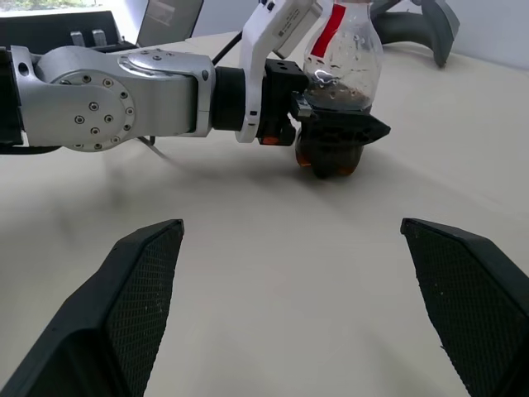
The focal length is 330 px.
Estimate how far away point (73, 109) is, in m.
0.204
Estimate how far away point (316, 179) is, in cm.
30.6
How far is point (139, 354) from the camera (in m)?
0.068
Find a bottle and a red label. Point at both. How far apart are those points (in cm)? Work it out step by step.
Bottle: at (344, 51), depth ≈ 23.2 cm
Red label: at (326, 40), depth ≈ 23.2 cm
Difference in the image plane ≈ 1.5 cm
Depth difference = 23.2 - 23.2 = 0.0 cm
Total distance = √(difference in the image plane² + depth difference²) = √(1.5² + 0.0²) = 1.5 cm
